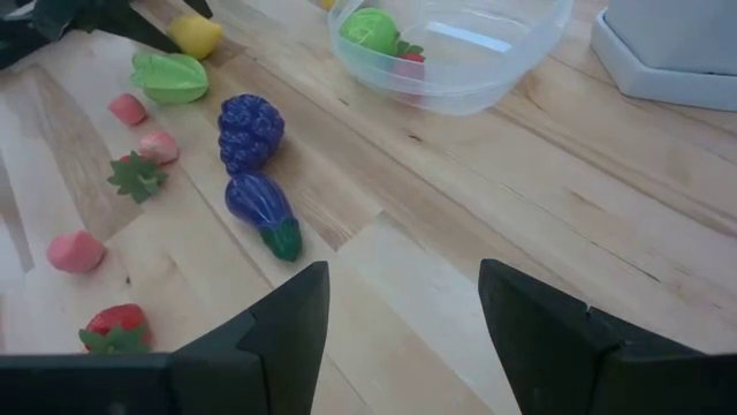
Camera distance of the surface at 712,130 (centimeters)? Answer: About 24 cm.
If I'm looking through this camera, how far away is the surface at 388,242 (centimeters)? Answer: The camera is 24 cm from the surface at 388,242.
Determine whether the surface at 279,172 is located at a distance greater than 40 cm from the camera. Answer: no
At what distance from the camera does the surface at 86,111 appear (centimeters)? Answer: 40 cm from the camera.
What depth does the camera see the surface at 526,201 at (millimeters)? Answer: The camera is 238 mm from the surface at 526,201.
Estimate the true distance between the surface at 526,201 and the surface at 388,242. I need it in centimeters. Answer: Looks like 9 cm.
